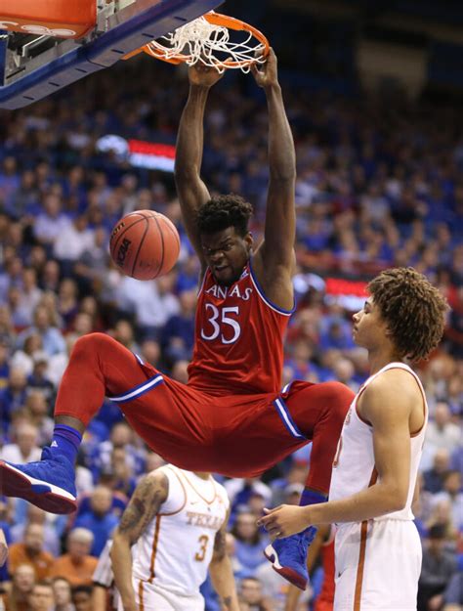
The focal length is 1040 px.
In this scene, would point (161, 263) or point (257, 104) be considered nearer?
point (161, 263)

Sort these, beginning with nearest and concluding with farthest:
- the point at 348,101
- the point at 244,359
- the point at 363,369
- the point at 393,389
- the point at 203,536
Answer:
the point at 393,389 → the point at 244,359 → the point at 203,536 → the point at 363,369 → the point at 348,101

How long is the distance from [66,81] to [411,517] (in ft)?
8.67

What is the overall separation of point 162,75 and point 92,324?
950 cm

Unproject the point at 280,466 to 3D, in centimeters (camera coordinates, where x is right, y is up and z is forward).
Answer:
(52, -171, 1105)

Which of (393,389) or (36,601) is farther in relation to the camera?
(36,601)

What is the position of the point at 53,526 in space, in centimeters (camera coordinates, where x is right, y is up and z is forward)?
(-152, -189, 888)

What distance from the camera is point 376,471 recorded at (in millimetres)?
3971

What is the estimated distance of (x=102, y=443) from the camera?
33.2 ft

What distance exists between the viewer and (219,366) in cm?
523

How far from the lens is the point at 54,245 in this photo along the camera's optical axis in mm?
13000

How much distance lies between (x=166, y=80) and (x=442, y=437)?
10.1m

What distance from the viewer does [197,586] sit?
6.69 meters

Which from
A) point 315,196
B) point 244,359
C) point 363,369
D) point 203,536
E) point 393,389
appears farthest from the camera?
point 315,196

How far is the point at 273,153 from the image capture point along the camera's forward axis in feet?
17.1

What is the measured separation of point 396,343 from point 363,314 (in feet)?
0.60

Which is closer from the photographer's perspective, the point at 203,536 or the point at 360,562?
the point at 360,562

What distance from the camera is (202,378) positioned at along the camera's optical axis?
5.25m

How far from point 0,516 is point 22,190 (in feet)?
20.0

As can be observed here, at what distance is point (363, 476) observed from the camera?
13.2 ft

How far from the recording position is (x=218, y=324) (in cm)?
525

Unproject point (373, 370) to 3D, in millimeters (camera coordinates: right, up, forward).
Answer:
(578, -266, 4227)

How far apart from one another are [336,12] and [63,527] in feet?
62.5
